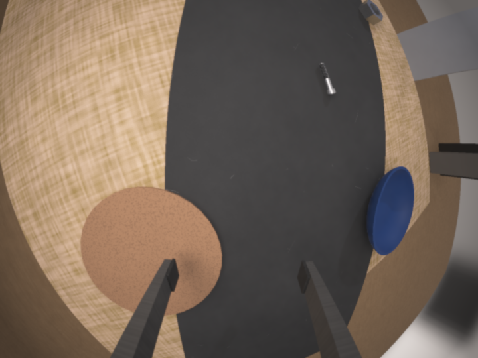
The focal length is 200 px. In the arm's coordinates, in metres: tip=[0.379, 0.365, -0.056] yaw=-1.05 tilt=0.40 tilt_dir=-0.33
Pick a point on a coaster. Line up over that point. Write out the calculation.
Coaster: at (143, 242)
Where the gripper would land: (225, 249)
Error right in the picture ≈ -0.058 m
Error up in the picture ≈ 0.010 m
Picture right, in the arm's axes = (cos(yaw), sin(yaw)) = (cos(-1.05), sin(-1.05)) = (0.498, -0.867)
Picture up, in the arm's axes = (-sin(yaw), cos(yaw)) = (0.867, 0.498)
Move = error right · picture right + error up · picture up = -0.058 · (0.498, -0.867) + 0.010 · (0.867, 0.498) = (-0.020, 0.055) m
Target = tip + move = (0.379, 0.365) + (-0.020, 0.055) = (0.359, 0.420) m
Distance to move = √((-0.020)² + 0.055²) = 0.059 m
Already lined up (within 0.02 m)? 0.059 ≥ 0.02, so no
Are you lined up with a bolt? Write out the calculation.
Bolt: at (326, 79)
Where the gripper would land: (225, 249)
Error right in the picture ≈ 0.085 m
Error up in the picture ≈ 0.137 m
Picture right, in the arm's axes = (cos(yaw), sin(yaw)) = (cos(-1.05), sin(-1.05)) = (0.498, -0.867)
Picture up, in the arm's axes = (-sin(yaw), cos(yaw)) = (0.867, 0.498)
Move = error right · picture right + error up · picture up = 0.085 · (0.498, -0.867) + 0.137 · (0.867, 0.498) = (0.161, -0.005) m
Target = tip + move = (0.379, 0.365) + (0.161, -0.005) = (0.540, 0.360) m
Distance to move = √(0.161² + (-0.005)²) = 0.161 m
Lined up (within 0.02 m)? 0.161 ≥ 0.02, so no
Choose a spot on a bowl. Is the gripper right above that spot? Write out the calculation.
Bowl: at (390, 210)
Where the gripper would land: (225, 249)
Error right in the picture ≈ 0.204 m
Error up in the picture ≈ 0.011 m
Picture right, in the arm's axes = (cos(yaw), sin(yaw)) = (cos(-1.05), sin(-1.05)) = (0.498, -0.867)
Picture up, in the arm's axes = (-sin(yaw), cos(yaw)) = (0.867, 0.498)
Move = error right · picture right + error up · picture up = 0.204 · (0.498, -0.867) + 0.011 · (0.867, 0.498) = (0.111, -0.171) m
Target = tip + move = (0.379, 0.365) + (0.111, -0.171) = (0.490, 0.194) m
Distance to move = √(0.111² + (-0.171)²) = 0.204 m
Lined up (within 0.02 m)? 0.204 ≥ 0.02, so no
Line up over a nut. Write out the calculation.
Nut: at (370, 12)
Where the gripper would land: (225, 249)
Error right in the picture ≈ 0.181 m
Error up in the picture ≈ 0.269 m
Picture right, in the arm's axes = (cos(yaw), sin(yaw)) = (cos(-1.05), sin(-1.05)) = (0.498, -0.867)
Picture up, in the arm's axes = (-sin(yaw), cos(yaw)) = (0.867, 0.498)
Move = error right · picture right + error up · picture up = 0.181 · (0.498, -0.867) + 0.269 · (0.867, 0.498) = (0.323, -0.023) m
Target = tip + move = (0.379, 0.365) + (0.323, -0.023) = (0.702, 0.342) m
Distance to move = √(0.323² + (-0.023)²) = 0.324 m
Already lined up (within 0.02 m)? 0.324 ≥ 0.02, so no
